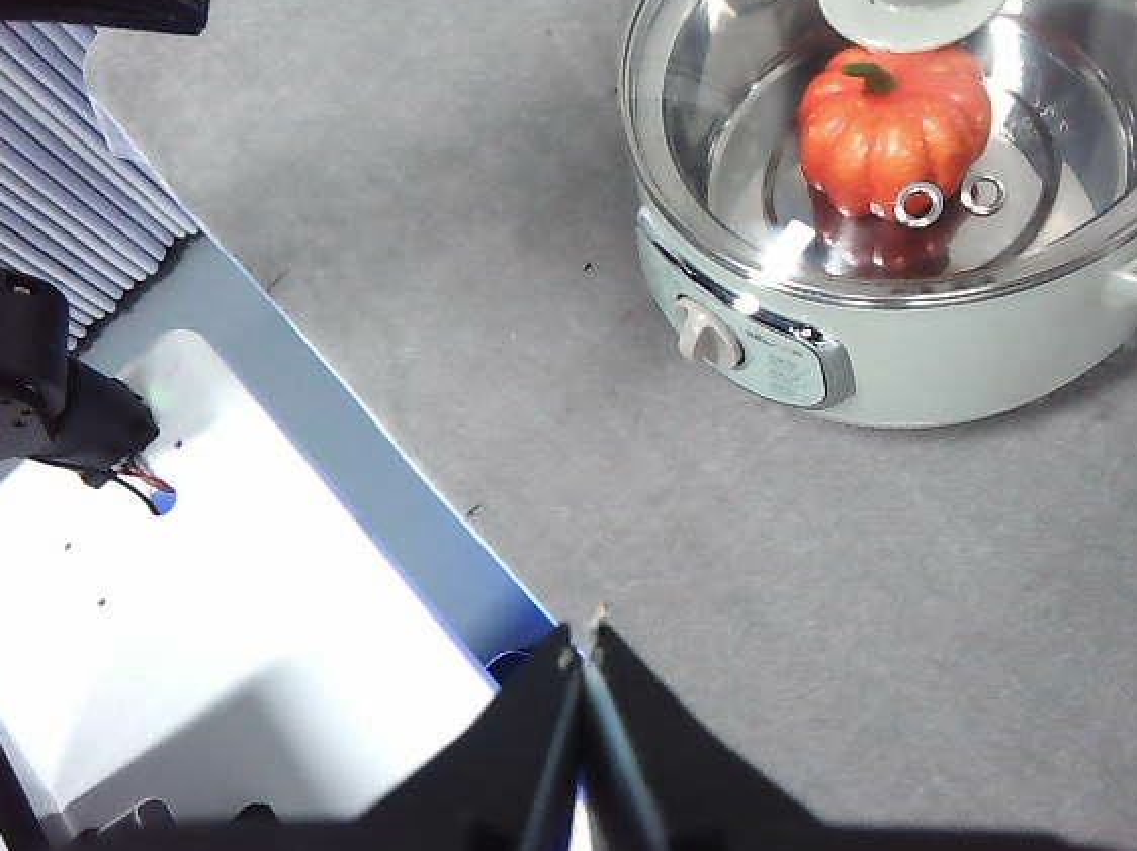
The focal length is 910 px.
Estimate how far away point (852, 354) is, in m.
0.358
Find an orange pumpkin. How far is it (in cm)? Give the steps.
Position in the image: (887, 120)
Edges: (800, 133), (988, 133)
Size in the image = 988 − 800 = 188 px
Real size ≈ 7.8 cm
Distance = focal length × real size / size in the image = 910 × 7.8 / 188 = 37.8 cm
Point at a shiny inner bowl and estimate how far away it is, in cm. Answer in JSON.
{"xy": [1095, 69], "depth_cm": 41.3}
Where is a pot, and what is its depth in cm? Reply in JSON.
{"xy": [879, 322], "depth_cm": 33.5}
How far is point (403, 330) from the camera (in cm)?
54.8
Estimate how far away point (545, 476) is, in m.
0.491
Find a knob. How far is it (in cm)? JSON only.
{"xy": [709, 340], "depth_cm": 39.3}
